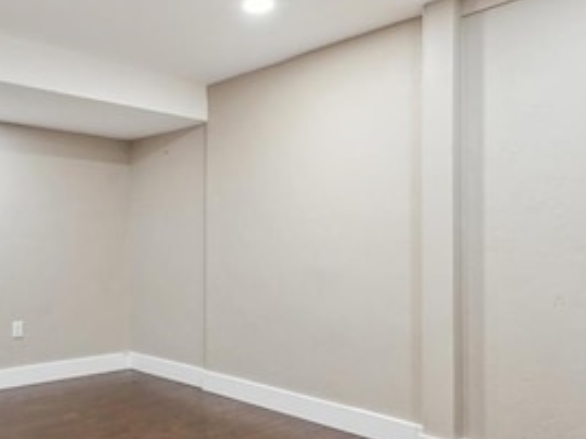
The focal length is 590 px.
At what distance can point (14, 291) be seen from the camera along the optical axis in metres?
4.61

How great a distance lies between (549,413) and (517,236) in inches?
34.2

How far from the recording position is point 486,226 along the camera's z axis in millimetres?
3361

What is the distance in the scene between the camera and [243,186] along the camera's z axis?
15.0ft

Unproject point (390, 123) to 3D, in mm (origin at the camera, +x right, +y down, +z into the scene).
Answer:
(550, -583, 3745)

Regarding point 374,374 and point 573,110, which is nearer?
point 573,110

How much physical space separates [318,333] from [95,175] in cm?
260

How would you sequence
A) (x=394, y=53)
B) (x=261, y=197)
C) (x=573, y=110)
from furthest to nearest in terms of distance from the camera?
(x=261, y=197)
(x=394, y=53)
(x=573, y=110)

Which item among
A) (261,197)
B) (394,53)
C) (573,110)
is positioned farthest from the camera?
(261,197)

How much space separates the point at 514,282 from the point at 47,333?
3.66m

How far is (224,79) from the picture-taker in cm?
470

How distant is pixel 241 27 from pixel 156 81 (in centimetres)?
109

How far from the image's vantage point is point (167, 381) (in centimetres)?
504

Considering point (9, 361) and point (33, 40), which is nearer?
point (33, 40)

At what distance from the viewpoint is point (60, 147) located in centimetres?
498

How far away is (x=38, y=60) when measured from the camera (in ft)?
11.9

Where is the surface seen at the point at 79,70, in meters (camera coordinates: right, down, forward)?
(-1.47, -1.02, 3.86)

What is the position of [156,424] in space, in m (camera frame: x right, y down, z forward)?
(-0.92, 1.36, 3.79)

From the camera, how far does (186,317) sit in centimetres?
502

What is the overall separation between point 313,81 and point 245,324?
6.11 ft

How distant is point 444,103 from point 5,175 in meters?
3.40

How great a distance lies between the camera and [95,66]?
3.95 meters

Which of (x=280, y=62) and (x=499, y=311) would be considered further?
(x=280, y=62)
